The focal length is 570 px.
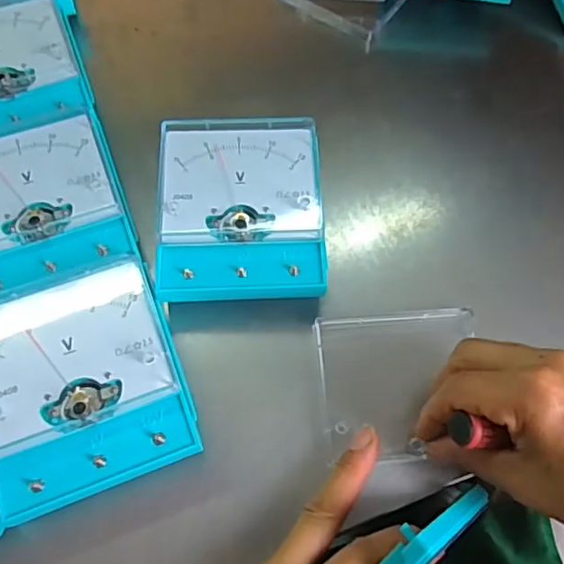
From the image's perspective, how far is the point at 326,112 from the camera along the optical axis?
16.52 inches

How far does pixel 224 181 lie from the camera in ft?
1.147

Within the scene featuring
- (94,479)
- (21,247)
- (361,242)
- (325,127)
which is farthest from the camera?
(325,127)

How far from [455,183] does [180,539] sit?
0.923 feet

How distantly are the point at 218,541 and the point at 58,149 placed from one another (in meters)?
0.249

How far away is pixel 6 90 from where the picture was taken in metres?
0.379

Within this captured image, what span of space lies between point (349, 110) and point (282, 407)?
0.741ft

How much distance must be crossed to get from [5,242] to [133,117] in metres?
0.132

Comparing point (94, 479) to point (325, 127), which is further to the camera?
point (325, 127)

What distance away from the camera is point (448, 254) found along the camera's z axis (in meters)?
0.375

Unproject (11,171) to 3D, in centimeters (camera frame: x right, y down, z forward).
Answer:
(-16.6, -6.8, 35.0)

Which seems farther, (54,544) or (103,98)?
(103,98)

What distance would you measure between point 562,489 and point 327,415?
0.412 feet

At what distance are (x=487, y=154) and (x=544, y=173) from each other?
0.138 ft

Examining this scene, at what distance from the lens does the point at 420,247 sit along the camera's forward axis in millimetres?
374

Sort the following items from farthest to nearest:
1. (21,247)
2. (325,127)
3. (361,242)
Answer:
(325,127), (361,242), (21,247)

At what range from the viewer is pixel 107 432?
0.954 ft

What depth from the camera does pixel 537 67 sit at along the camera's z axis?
17.75 inches

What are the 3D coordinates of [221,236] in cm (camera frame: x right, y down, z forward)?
(-3.6, -2.7, 33.7)

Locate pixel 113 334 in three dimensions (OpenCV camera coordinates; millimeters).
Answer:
(-90, 28, 309)

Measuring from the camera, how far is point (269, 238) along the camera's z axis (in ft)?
1.110

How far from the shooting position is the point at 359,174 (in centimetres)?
39.4

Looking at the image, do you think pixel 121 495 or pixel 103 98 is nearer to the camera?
pixel 121 495
